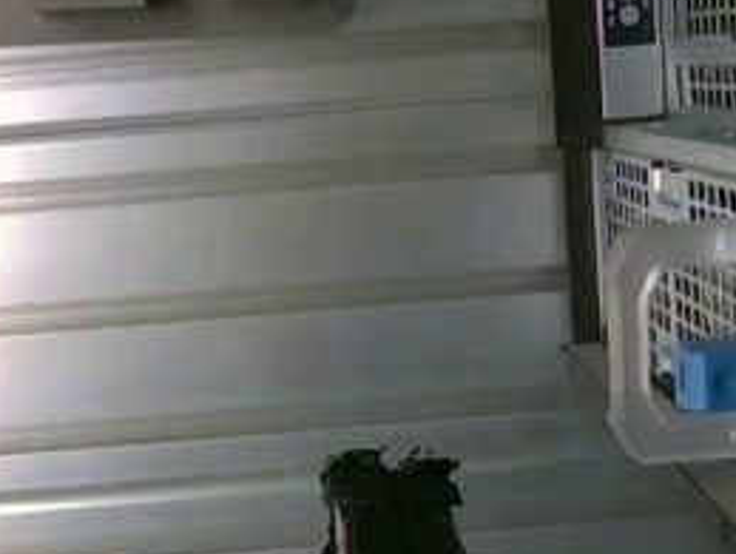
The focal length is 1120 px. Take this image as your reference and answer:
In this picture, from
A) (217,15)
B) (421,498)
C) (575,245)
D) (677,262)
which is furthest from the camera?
(575,245)

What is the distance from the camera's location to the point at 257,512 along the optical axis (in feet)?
1.24

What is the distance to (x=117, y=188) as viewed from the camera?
355 millimetres

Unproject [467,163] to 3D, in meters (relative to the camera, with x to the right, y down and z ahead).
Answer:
(0.032, -0.037, 0.359)

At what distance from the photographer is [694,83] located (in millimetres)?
321

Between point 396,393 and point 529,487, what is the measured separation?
0.06 m

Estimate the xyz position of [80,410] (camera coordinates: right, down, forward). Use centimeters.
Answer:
(-9.4, 4.3, 36.8)

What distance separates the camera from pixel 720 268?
0.760ft

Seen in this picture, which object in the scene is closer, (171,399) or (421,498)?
(421,498)

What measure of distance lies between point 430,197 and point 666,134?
91 mm

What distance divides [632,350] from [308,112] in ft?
0.51

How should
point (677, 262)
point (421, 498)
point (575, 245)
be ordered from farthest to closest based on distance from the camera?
point (575, 245) > point (677, 262) > point (421, 498)

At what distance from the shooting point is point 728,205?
0.829 feet

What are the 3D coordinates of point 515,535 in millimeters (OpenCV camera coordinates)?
(49, 85, 382)

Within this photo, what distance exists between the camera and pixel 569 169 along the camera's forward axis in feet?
1.18

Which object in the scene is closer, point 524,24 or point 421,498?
point 421,498

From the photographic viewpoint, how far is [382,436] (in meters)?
0.37

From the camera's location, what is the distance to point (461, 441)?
0.38 m

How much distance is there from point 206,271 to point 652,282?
17.0cm

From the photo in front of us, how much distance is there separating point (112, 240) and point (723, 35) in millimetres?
195

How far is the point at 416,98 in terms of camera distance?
35.5 centimetres

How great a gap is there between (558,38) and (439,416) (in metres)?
0.13
